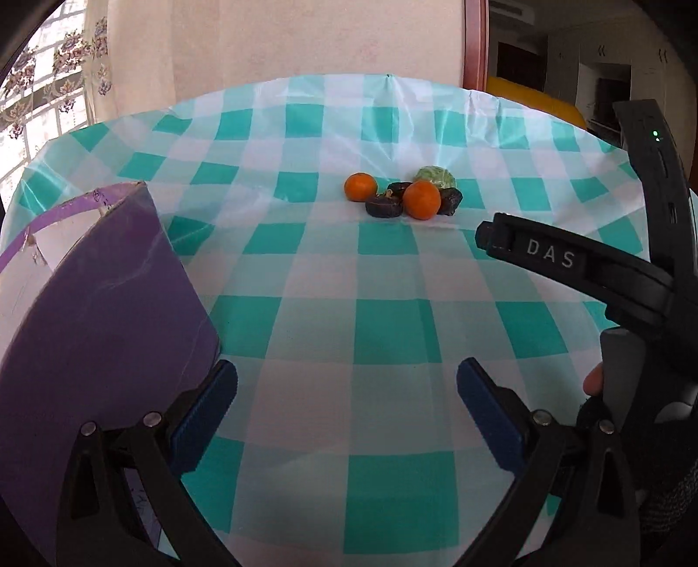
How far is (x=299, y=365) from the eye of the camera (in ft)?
0.537

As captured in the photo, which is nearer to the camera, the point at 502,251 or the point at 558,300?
the point at 502,251

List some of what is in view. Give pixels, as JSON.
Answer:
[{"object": "purple box", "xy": [100, 305]}]

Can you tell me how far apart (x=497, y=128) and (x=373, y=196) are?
248 mm

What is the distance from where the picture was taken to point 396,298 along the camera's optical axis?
0.673 feet

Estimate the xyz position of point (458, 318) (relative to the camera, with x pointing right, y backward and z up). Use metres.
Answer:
(0.082, -0.188, -0.023)

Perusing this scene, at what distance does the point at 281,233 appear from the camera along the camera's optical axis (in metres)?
0.280

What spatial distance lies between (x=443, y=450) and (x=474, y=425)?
0.025 meters

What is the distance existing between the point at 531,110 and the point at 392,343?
1.460ft

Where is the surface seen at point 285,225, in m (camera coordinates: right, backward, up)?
(-0.070, -0.290, 0.069)

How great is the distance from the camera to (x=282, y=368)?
6.36 inches

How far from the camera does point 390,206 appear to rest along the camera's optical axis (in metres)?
0.289

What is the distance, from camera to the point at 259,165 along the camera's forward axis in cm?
34.1

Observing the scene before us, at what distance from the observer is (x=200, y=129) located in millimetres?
333

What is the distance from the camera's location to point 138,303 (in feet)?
0.299

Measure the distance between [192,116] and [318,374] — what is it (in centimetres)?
45.7

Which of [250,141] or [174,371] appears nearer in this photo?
[174,371]

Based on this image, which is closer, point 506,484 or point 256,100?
point 506,484
